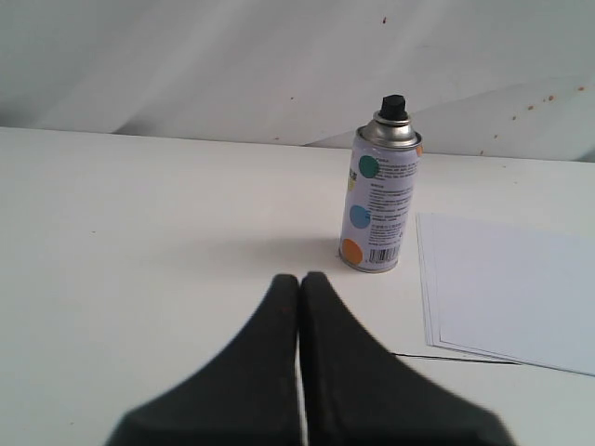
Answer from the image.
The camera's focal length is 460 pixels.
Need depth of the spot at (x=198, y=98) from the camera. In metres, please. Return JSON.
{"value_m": 0.663}

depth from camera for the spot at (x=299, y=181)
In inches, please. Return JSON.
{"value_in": 23.4}

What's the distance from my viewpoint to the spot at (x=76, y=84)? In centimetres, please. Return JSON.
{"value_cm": 66.1}

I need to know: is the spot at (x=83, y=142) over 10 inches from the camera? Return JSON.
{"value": true}

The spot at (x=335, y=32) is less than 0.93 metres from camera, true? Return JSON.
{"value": true}

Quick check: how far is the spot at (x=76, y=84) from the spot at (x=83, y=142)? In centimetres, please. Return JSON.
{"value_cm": 8.4}

